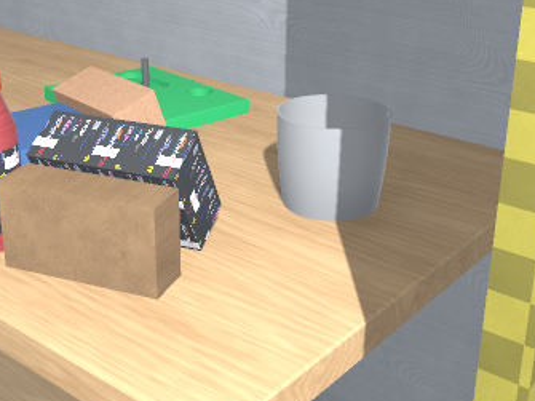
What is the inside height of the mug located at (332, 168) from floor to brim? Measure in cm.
Roughly 8.0 cm

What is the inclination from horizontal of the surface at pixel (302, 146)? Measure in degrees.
Roughly 88°

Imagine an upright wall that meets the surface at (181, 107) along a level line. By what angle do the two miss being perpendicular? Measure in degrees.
Roughly 1°

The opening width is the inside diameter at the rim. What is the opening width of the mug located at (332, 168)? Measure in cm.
Roughly 9.5 cm

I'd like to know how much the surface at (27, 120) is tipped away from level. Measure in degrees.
Roughly 0°

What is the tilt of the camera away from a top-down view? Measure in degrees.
Roughly 66°

